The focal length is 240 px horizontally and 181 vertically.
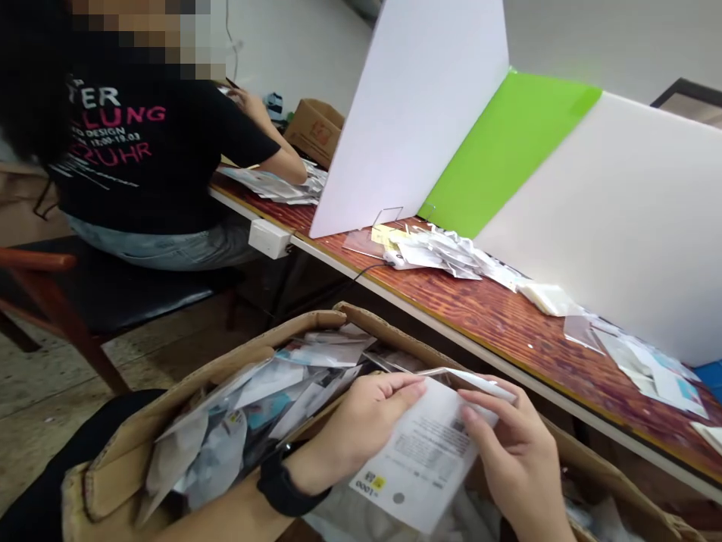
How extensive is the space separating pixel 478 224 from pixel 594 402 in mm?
695

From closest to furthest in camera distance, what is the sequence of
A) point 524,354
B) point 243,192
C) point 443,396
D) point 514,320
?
point 443,396, point 524,354, point 514,320, point 243,192

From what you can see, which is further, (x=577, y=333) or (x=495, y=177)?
(x=495, y=177)

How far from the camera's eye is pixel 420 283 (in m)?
0.53

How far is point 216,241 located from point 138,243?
0.489 ft

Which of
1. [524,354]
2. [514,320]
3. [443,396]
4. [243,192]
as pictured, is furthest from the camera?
[243,192]

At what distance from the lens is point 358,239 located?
611 millimetres

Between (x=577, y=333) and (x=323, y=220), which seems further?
(x=577, y=333)

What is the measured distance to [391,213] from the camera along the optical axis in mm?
752

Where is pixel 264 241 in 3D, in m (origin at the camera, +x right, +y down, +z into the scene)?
(-0.207, -0.087, 0.564)

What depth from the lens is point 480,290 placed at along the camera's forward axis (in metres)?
0.59

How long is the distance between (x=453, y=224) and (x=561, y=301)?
1.623 feet

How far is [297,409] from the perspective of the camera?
34.7 cm

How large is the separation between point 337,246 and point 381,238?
16.8 centimetres

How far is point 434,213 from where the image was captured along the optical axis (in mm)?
914

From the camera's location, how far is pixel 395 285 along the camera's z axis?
1.619 feet

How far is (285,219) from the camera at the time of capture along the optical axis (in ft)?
1.89

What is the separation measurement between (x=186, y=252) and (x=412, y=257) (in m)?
0.55

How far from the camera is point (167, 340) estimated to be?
1.03 meters

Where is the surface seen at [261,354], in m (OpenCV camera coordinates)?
(-0.156, 0.179, 0.413)

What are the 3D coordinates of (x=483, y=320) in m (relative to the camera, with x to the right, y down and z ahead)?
(0.262, 0.140, 0.473)

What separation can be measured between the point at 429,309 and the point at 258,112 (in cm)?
77.9

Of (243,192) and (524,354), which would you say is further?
(243,192)
